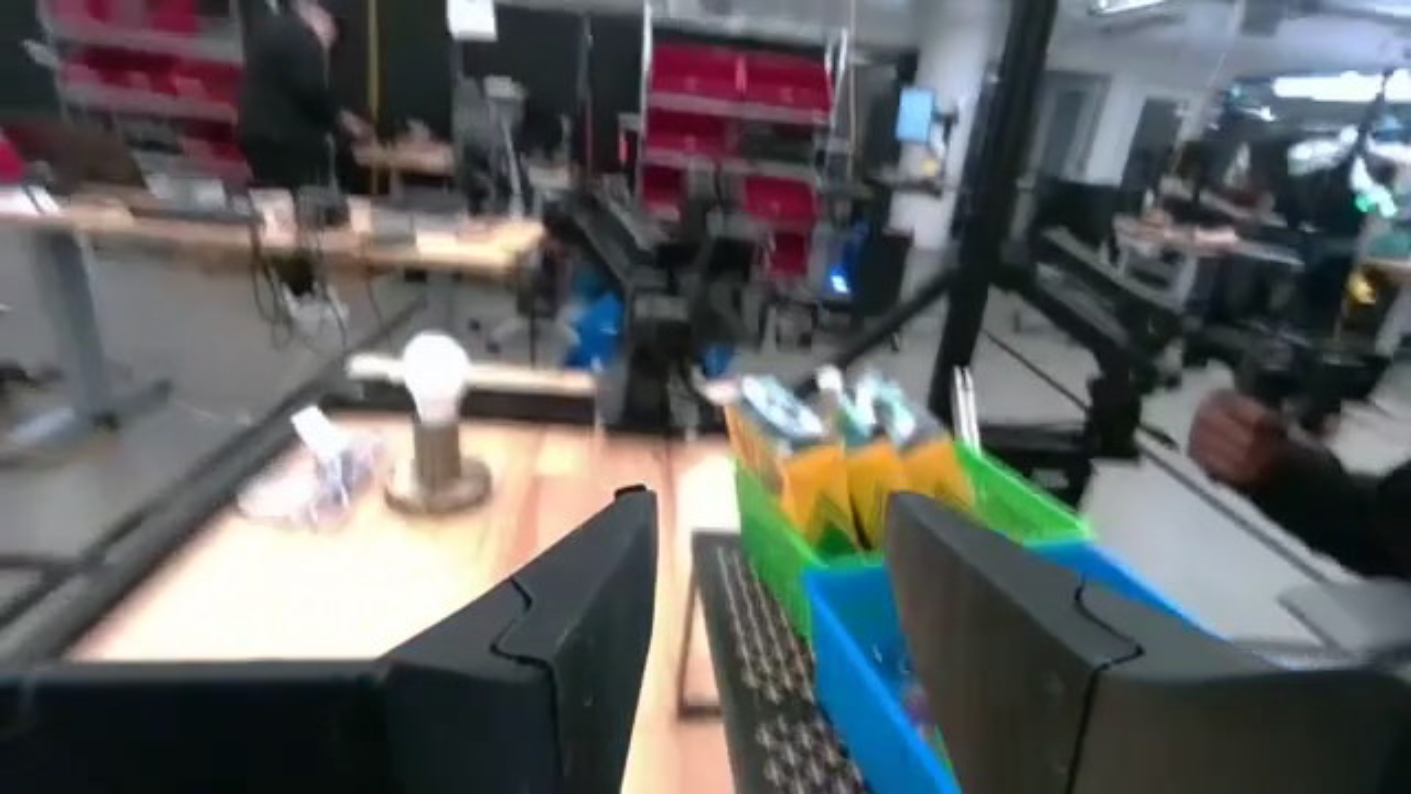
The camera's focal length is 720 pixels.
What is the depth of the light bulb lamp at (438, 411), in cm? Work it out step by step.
Actual size ≈ 16.3 cm
Edges: (438, 334), (438, 514)
Apparent size = 514 - 334 = 180 px
Depth = focal length × actual size / apparent size = 720 × 16.3 / 180 = 65.2 cm
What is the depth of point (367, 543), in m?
0.600
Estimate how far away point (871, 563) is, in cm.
30.3
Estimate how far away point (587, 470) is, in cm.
75.3
